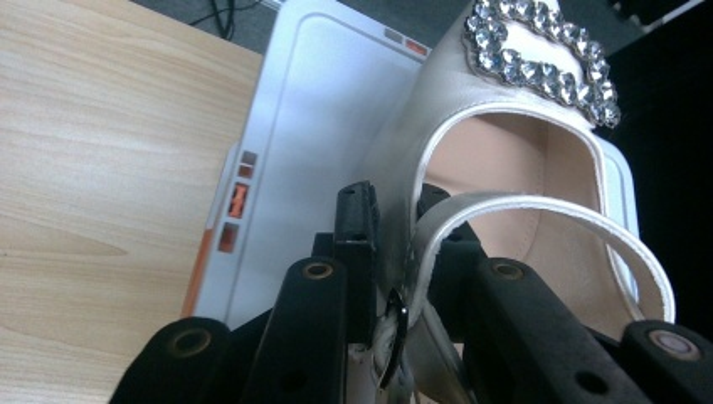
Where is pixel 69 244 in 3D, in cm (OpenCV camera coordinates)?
(-19.0, 2.8, 24.0)

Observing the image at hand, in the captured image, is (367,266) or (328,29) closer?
(367,266)

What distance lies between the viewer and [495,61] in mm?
122

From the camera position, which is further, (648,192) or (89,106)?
(648,192)

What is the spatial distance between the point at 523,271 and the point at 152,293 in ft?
0.84

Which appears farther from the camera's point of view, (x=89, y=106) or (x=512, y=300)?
(x=89, y=106)

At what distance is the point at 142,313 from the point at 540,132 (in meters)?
0.27

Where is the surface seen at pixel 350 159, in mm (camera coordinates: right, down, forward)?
(-2, -17, 143)

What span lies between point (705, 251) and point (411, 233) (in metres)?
1.05

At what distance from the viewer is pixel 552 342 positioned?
0.06 meters

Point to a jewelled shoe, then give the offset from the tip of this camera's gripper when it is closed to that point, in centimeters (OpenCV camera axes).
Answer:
[512, 137], offset (6.0, -3.6, 4.9)

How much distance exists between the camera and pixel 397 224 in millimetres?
98

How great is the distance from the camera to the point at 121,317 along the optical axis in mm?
243

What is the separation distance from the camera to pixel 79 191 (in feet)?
0.82

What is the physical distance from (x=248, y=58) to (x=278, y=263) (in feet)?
0.86

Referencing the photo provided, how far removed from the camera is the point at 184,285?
26.3 centimetres

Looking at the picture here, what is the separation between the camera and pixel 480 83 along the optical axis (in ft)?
0.40

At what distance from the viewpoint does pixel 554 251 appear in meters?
0.16
